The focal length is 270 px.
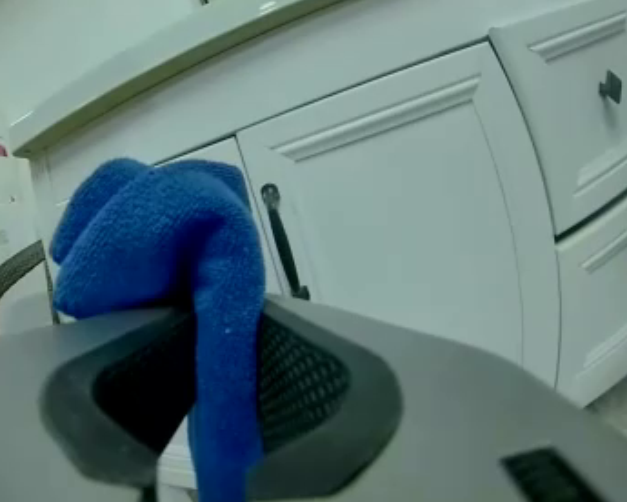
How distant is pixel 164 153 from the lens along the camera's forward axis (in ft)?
0.87

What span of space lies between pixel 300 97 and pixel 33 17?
1.75m

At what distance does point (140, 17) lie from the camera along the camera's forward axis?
2.017ft

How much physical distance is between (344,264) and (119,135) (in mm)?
306

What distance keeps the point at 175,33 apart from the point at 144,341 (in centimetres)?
30.1

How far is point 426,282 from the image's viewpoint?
297mm

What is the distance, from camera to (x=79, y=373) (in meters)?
0.05

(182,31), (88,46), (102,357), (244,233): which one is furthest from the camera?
(88,46)

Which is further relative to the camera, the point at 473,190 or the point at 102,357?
the point at 473,190

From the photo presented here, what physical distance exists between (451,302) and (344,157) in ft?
0.61

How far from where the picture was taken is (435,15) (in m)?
0.22

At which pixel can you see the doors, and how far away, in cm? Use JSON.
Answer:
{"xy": [409, 211], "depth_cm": 28.0}

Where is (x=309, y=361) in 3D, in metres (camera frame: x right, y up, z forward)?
(0.000, -0.031, 0.082)

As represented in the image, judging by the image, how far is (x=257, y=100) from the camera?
0.820 feet

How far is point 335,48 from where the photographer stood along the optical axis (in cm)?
23.5

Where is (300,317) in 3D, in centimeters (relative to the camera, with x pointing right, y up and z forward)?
(-0.4, -2.2, 9.5)

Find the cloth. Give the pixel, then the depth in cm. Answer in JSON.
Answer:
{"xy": [182, 266], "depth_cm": 8.4}

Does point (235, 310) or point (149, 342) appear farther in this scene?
point (235, 310)

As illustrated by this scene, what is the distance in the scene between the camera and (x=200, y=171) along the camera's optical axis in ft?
0.29
